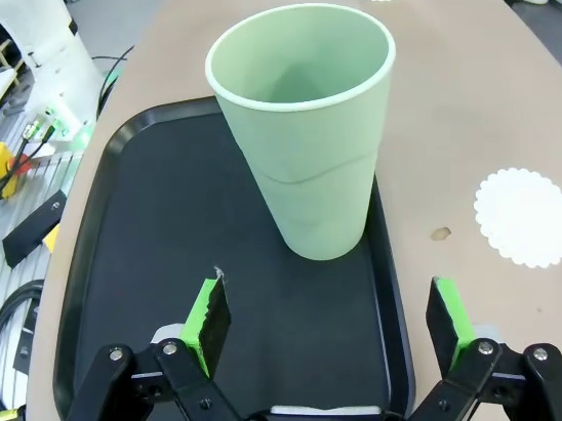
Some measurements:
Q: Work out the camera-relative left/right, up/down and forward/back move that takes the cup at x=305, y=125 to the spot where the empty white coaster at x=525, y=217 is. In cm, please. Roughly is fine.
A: right by 18, down by 5, forward by 14
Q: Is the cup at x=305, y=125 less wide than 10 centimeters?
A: Yes.
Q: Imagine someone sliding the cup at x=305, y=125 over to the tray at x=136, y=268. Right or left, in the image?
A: left
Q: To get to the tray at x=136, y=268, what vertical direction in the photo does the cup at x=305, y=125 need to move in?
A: down
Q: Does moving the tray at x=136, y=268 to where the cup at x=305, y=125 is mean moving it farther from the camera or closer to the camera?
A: closer
